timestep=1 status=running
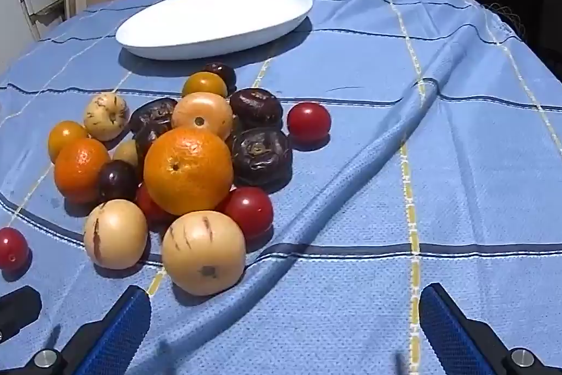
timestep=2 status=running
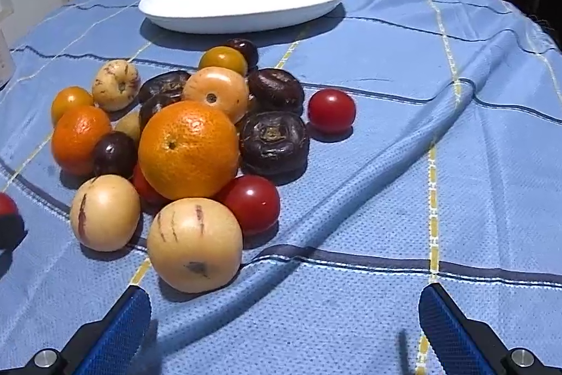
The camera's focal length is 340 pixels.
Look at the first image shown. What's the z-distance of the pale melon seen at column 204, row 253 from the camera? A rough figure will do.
The pale melon seen at column 204, row 253 sits about 14cm away.
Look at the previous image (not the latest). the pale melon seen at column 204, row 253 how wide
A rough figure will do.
About 4cm across.
